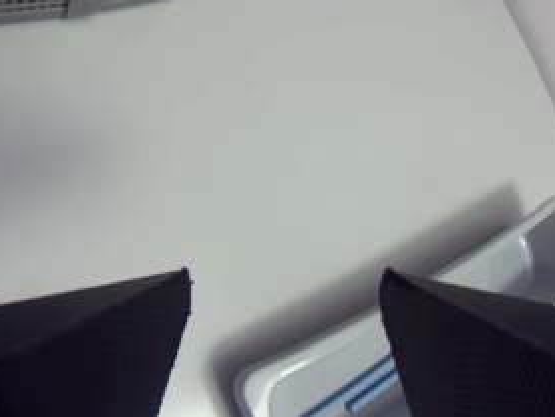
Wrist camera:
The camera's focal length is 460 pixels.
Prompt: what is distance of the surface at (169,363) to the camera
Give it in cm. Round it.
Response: It's roughly 11 cm from the lens.

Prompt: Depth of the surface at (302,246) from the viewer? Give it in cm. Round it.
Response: Its depth is about 30 cm.

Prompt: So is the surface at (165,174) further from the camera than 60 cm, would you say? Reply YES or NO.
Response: NO

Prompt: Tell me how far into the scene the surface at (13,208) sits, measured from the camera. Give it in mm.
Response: Estimated at 214 mm.

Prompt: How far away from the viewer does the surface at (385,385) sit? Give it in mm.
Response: Depth: 298 mm.

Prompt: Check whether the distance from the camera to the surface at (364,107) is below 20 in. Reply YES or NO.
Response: YES

